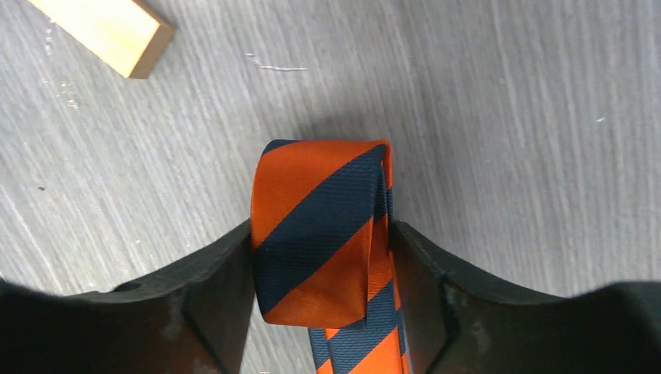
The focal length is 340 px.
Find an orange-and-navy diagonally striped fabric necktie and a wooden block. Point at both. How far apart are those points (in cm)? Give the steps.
Orange-and-navy diagonally striped fabric necktie: at (322, 206), depth ≈ 10.8 cm
Wooden block: at (115, 26), depth ≈ 12.3 cm
Difference in the image plane ≈ 10.1 cm
Depth difference = 12.3 - 10.8 = 1.5 cm
Distance = √(difference in the image plane² + depth difference²) = √(10.1² + 1.5²) = 10.2 cm
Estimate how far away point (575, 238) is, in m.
0.147
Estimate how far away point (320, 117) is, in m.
0.140
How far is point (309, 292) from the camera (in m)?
0.112
